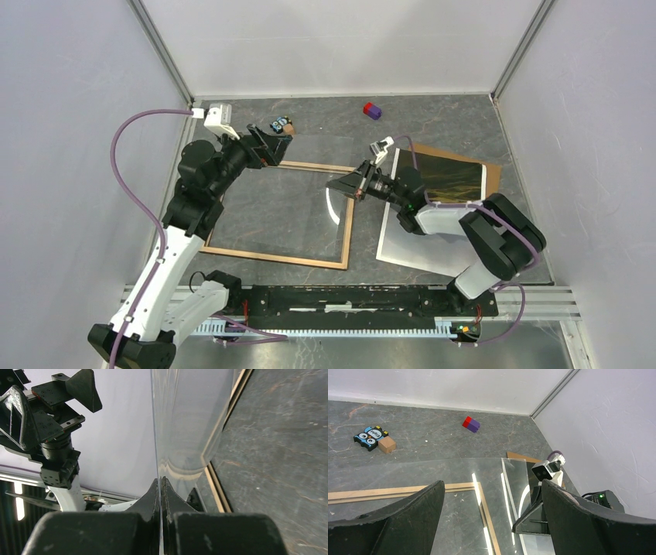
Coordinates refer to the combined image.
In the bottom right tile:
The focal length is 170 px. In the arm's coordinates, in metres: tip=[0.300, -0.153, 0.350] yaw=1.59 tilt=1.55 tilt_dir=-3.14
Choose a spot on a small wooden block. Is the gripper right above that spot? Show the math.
Small wooden block: pixel (386, 445)
Spot straight below the gripper: (426, 550)
Gap right in the picture: about -0.161 m
Gap up in the picture: about 0.233 m
Picture right, in the arm's axes = (cos(yaw), sin(yaw)) = (cos(1.59), sin(1.59)) = (-0.019, 1.000)
Picture up, in the arm's axes = (-sin(yaw), cos(yaw)) = (-1.000, -0.019)
Move = gap right * picture right + gap up * picture up = -0.161 * (-0.019, 1.000) + 0.233 * (-1.000, -0.019) = (-0.230, -0.165) m
New position = tip + move = (0.300, -0.153) + (-0.230, -0.165) = (0.070, -0.318) m
Distance to move = sqrt((-0.230)^2 + (-0.165)^2) = 0.283 m
Lined up (within 0.02 m)? 0.283 >= 0.02, so no
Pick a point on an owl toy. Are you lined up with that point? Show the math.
Owl toy: pixel (371, 438)
Spot straight below the gripper: (426, 550)
Gap right in the picture: about -0.202 m
Gap up in the picture: about 0.248 m
Picture right, in the arm's axes = (cos(yaw), sin(yaw)) = (cos(1.59), sin(1.59)) = (-0.019, 1.000)
Picture up, in the arm's axes = (-sin(yaw), cos(yaw)) = (-1.000, -0.019)
Move = gap right * picture right + gap up * picture up = -0.202 * (-0.019, 1.000) + 0.248 * (-1.000, -0.019) = (-0.244, -0.207) m
New position = tip + move = (0.300, -0.153) + (-0.244, -0.207) = (0.056, -0.360) m
Distance to move = sqrt((-0.244)^2 + (-0.207)^2) = 0.320 m
Lined up (within 0.02 m)? 0.320 >= 0.02, so no
